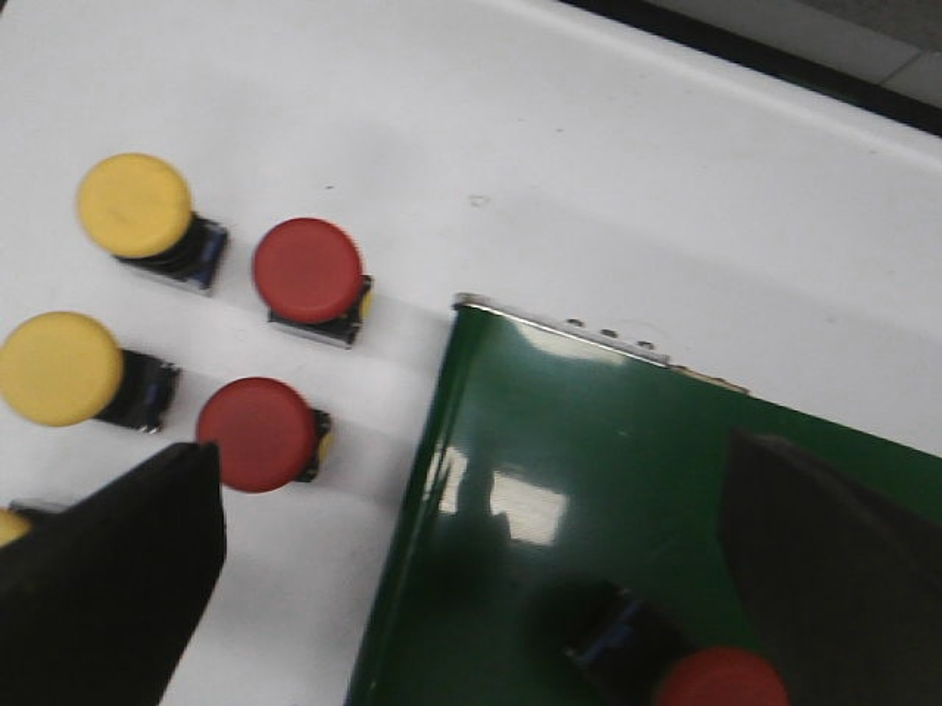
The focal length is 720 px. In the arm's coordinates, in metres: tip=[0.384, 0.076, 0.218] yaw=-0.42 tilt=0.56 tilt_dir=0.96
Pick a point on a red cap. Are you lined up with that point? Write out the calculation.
Red cap: pixel (717, 675)
Where the gripper would land: (408, 493)
Gap right in the picture: about 0.078 m
Gap up in the picture: about -0.042 m
Picture right, in the arm's axes = (cos(yaw), sin(yaw)) = (cos(-0.42), sin(-0.42)) = (0.913, -0.408)
Picture up, in the arm's axes = (-sin(yaw), cos(yaw)) = (0.408, 0.913)
Move = gap right * picture right + gap up * picture up = 0.078 * (0.913, -0.408) + (-0.042) * (0.408, 0.913) = (0.054, -0.070) m
Goal = tip + move = (0.384, 0.076) + (0.054, -0.070) = (0.438, 0.006) m
Distance to move = sqrt(0.054^2 + (-0.070)^2) = 0.088 m
Lined up (within 0.02 m)? 0.088 >= 0.02, so no
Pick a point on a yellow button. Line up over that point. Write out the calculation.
Yellow button: pixel (61, 361)
Where the gripper would land: (408, 493)
Gap right in the picture: about -0.115 m
Gap up in the picture: about 0.039 m
Picture right, in the arm's axes = (cos(yaw), sin(yaw)) = (cos(-0.42), sin(-0.42)) = (0.913, -0.408)
Picture up, in the arm's axes = (-sin(yaw), cos(yaw)) = (0.408, 0.913)
Move = gap right * picture right + gap up * picture up = -0.115 * (0.913, -0.408) + 0.039 * (0.408, 0.913) = (-0.089, 0.083) m
Goal = tip + move = (0.384, 0.076) + (-0.089, 0.083) = (0.295, 0.159) m
Distance to move = sqrt((-0.089)^2 + 0.083^2) = 0.122 m
Already lined up (within 0.02 m)? 0.122 >= 0.02, so no
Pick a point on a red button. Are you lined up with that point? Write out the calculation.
Red button: pixel (305, 265)
Where the gripper would land: (408, 493)
Gap right in the picture: about -0.041 m
Gap up in the picture: about 0.077 m
Picture right, in the arm's axes = (cos(yaw), sin(yaw)) = (cos(-0.42), sin(-0.42)) = (0.913, -0.408)
Picture up, in the arm's axes = (-sin(yaw), cos(yaw)) = (0.408, 0.913)
Move = gap right * picture right + gap up * picture up = -0.041 * (0.913, -0.408) + 0.077 * (0.408, 0.913) = (-0.006, 0.087) m
Goal = tip + move = (0.384, 0.076) + (-0.006, 0.087) = (0.378, 0.163) m
Distance to move = sqrt((-0.006)^2 + 0.087^2) = 0.087 m
Lined up (within 0.02 m)? 0.087 >= 0.02, so no
